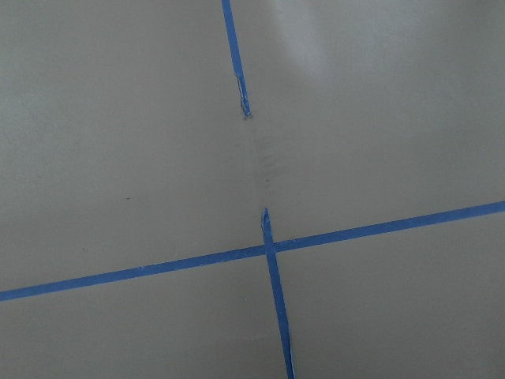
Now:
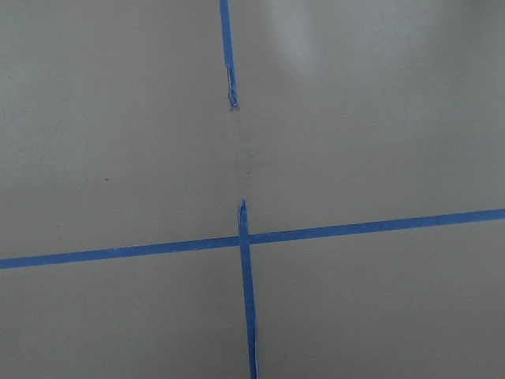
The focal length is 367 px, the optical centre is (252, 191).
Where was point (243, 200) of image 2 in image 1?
[265, 208]
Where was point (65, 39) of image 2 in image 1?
[74, 62]
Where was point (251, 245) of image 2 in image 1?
[277, 253]
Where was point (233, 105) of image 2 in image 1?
[247, 114]
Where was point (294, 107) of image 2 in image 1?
[308, 111]
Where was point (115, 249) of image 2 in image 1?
[143, 268]
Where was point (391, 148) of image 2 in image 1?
[410, 144]
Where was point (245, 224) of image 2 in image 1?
[269, 232]
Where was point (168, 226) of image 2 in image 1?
[193, 240]
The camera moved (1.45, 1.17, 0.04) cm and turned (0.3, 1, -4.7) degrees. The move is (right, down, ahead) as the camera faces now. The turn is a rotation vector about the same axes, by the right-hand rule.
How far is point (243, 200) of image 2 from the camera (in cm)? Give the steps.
Match in image 1: (265, 208)
Lens distortion: small
With the camera's turn undone = (265, 208) rotated by (-0.3, -1, 4.7) degrees = (257, 211)
Shift in x = 257 - 243 = 14 px
Pixels from centre = 257 - 252 = 5 px
Depth = (focal length * move right - pixels from centre * move ahead) / shift = (367 * 1.45 - 5 * 0.04) / 14 = (532.15 - 0.2) / 14 = 531.95 / 14 = 38.0 cm
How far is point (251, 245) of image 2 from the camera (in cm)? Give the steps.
Match in image 1: (277, 253)
Lens distortion: small
With the camera's turn undone = (277, 253) rotated by (-0.3, -1, 4.7) degrees = (265, 256)
Shift in x = 265 - 251 = 14 px
Pixels from centre = 265 - 252 = 13 px
Depth = (focal length * move right - pixels from centre * move ahead) / shift = (367 * 1.45 - 13 * 0.04) / 14 = (532.15 - 0.52) / 14 = 531.63 / 14 = 38.0 cm
